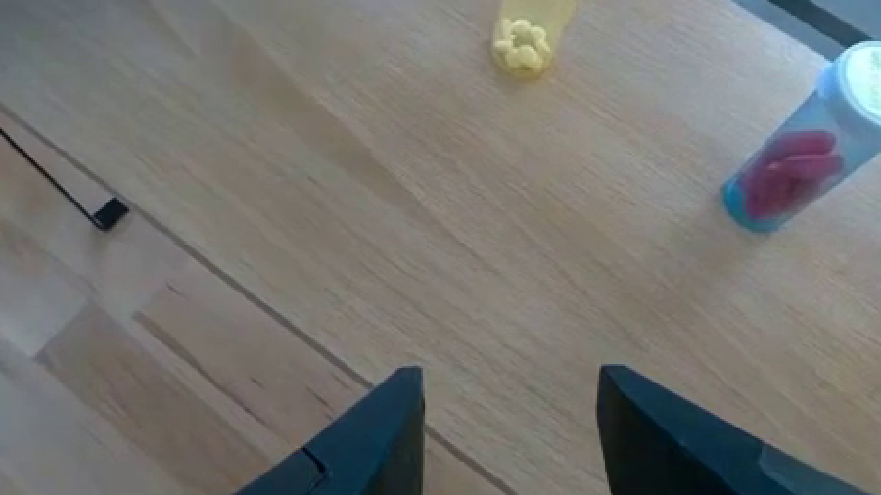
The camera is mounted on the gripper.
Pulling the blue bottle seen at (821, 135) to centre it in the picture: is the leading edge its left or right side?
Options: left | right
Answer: left
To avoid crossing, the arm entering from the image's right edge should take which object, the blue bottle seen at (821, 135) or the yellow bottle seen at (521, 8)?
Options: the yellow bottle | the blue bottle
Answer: the blue bottle
